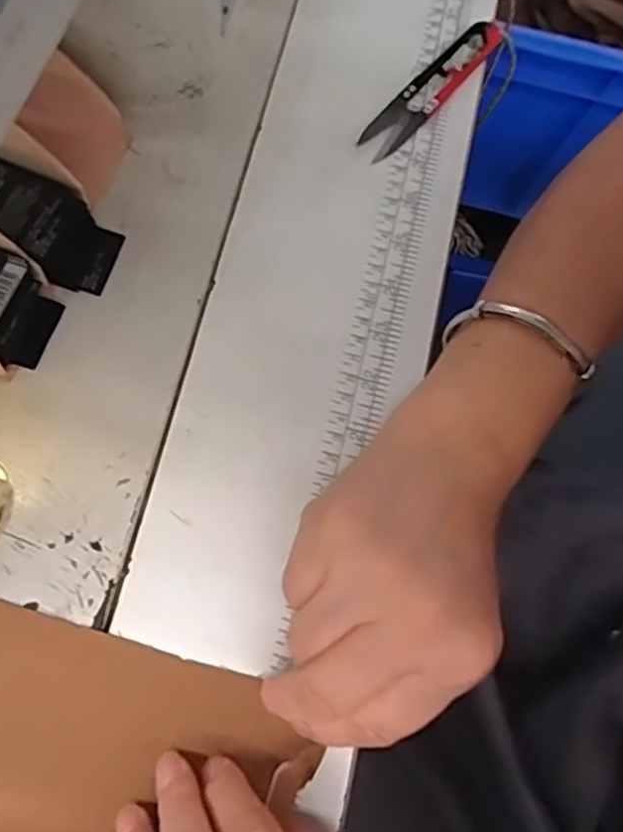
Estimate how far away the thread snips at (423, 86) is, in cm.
37.1
